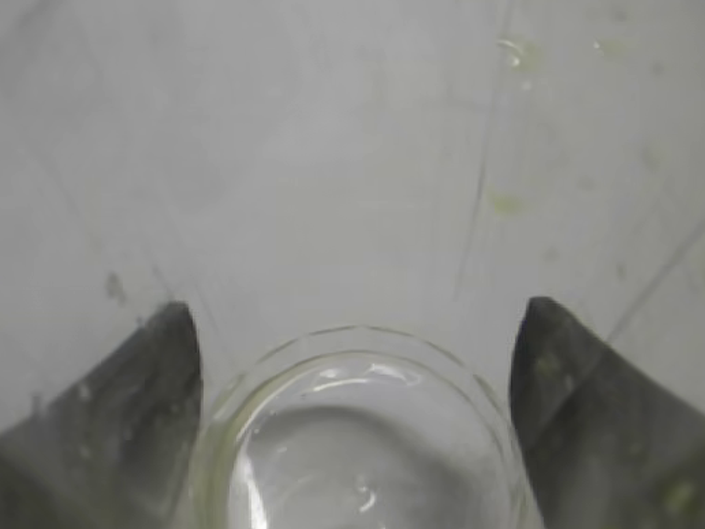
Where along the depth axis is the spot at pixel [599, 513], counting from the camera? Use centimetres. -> ~9 centimetres
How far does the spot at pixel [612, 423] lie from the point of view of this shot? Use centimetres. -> ~9 centimetres
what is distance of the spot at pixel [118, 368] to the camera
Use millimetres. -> ~97 millimetres
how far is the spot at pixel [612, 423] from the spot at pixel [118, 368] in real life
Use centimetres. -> ~7 centimetres
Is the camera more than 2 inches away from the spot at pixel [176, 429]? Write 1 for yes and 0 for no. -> 1
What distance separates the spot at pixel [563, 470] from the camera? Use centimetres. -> ~10 centimetres
